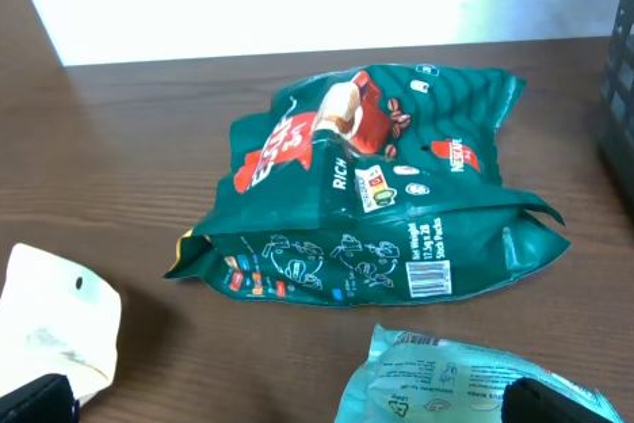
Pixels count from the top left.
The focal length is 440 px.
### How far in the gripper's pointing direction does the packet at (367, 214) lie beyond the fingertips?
144 mm.

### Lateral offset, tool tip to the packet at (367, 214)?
Right by 43 mm.

